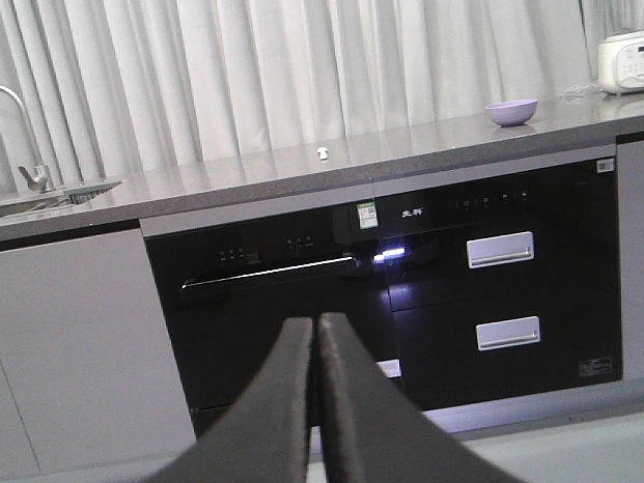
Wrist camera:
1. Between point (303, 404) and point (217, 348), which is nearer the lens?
point (303, 404)
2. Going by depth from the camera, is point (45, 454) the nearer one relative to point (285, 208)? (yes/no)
no
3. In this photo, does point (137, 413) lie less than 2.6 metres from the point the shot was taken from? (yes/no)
yes
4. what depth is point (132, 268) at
approximately 1.29 metres
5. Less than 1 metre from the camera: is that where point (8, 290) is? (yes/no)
no
